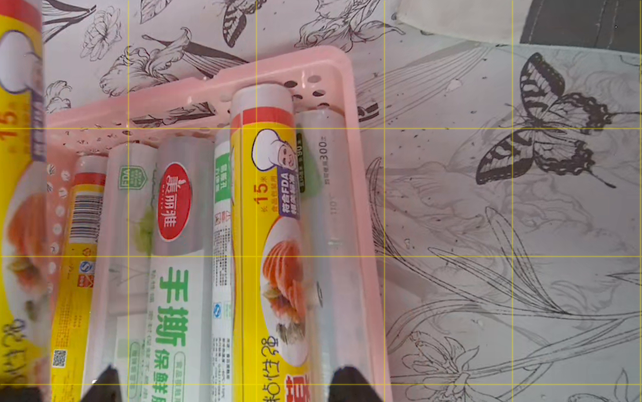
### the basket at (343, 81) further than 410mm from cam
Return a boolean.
False

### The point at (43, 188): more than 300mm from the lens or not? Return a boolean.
False

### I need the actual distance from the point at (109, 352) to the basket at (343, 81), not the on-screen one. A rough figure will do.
216mm

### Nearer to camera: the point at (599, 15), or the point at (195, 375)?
The point at (195, 375)

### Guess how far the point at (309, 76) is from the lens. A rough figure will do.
235mm

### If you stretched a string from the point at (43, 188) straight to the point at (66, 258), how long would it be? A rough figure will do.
170mm

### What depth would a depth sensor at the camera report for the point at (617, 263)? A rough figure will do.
258mm

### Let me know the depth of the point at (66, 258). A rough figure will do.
269mm

